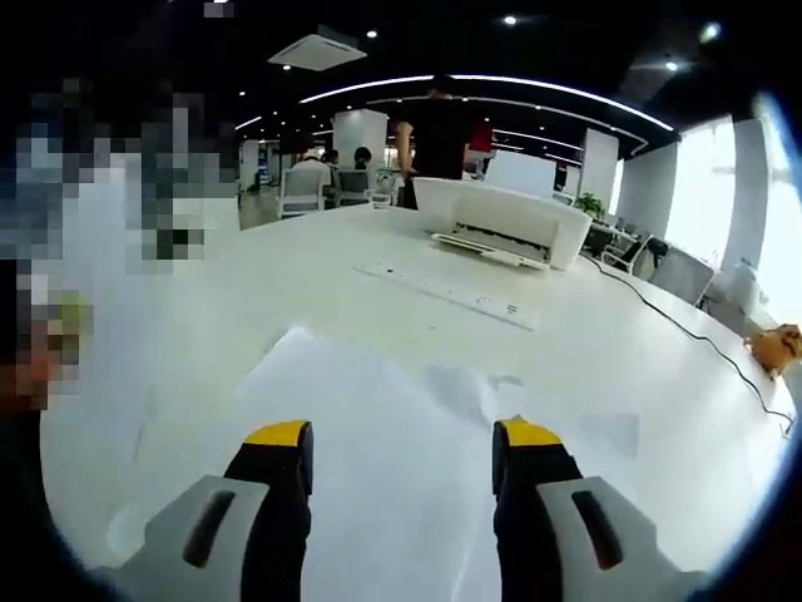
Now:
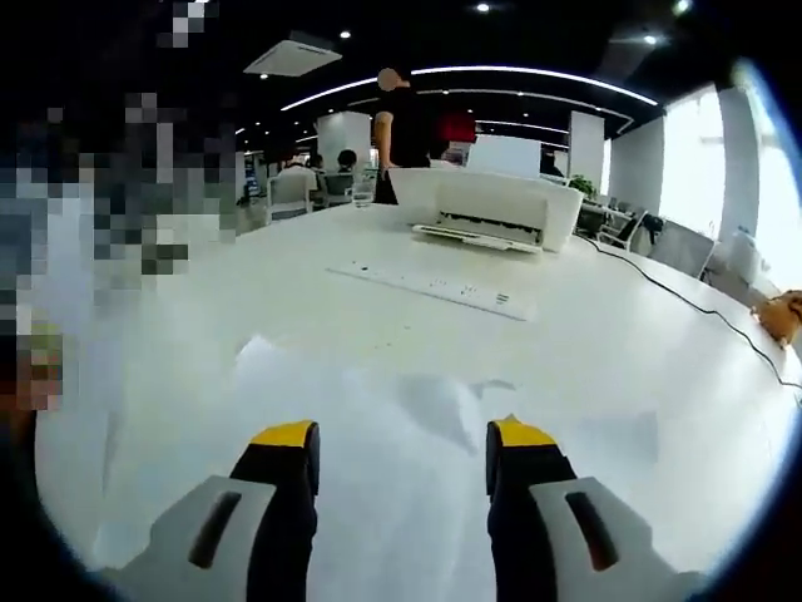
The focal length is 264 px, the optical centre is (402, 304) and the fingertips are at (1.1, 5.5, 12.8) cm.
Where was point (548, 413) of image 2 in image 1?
[550, 414]
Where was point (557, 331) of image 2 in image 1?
[558, 342]
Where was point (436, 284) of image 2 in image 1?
[455, 291]
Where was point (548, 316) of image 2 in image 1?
[552, 329]
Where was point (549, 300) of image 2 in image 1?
[554, 314]
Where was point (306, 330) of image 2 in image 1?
[340, 324]
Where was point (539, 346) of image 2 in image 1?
[543, 353]
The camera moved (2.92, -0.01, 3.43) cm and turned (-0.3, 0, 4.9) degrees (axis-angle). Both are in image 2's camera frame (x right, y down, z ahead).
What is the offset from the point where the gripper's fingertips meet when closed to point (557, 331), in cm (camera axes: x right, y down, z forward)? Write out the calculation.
Same point in image 1: (558, 342)
Lens distortion: too large to triangulate
Depth ~ 24.5 cm
Right of the camera ~ 16.5 cm
Down from the camera ~ 2.9 cm
From the fingertips = (right, down, depth) - fingertips = (16.5, 2.9, 24.5) - (1.1, 5.5, 12.8) = (15.4, -2.6, 11.7) cm
Would closing now pinch that exact spot? no
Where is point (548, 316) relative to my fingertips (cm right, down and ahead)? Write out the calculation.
Same point in image 1: (552, 329)
Lens distortion: too large to triangulate
Depth ~ 27.0 cm
Right of the camera ~ 16.8 cm
Down from the camera ~ 1.4 cm
From the fingertips = (right, down, depth) - fingertips = (16.8, 1.4, 27.0) - (1.1, 5.5, 12.8) = (15.7, -4.1, 14.2) cm
Would closing now pinch that exact spot? no
